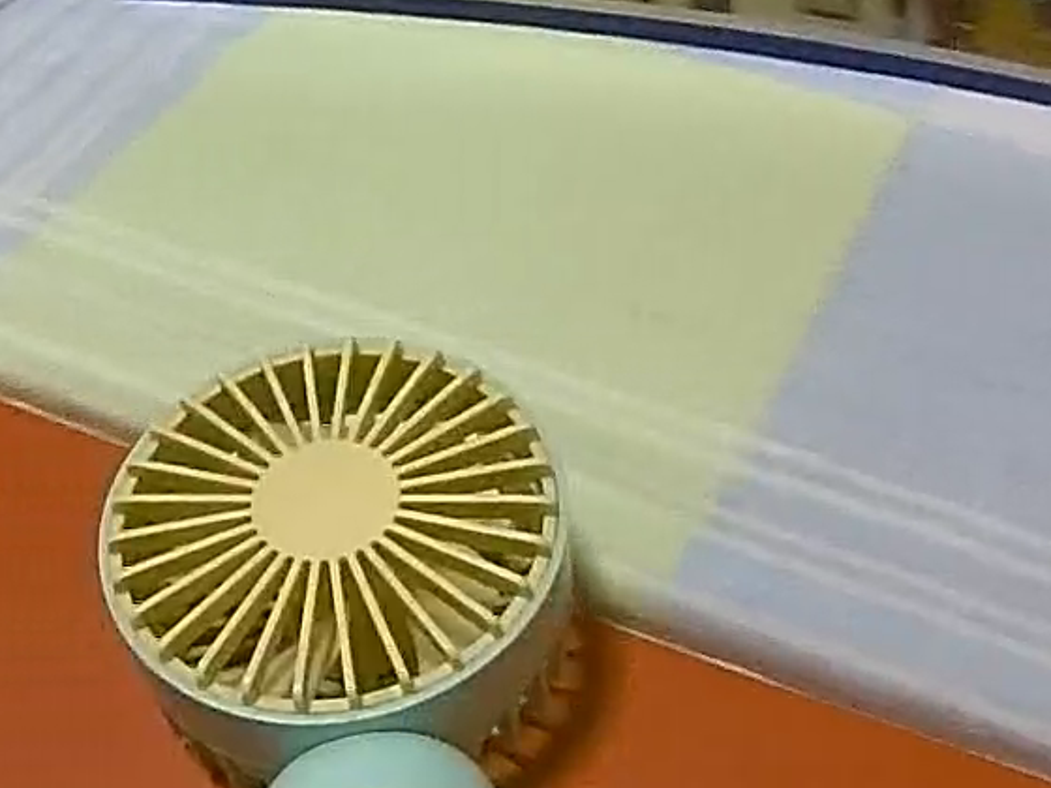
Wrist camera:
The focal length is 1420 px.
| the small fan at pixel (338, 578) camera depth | 14.9 cm |
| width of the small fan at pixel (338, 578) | 5.1 cm |
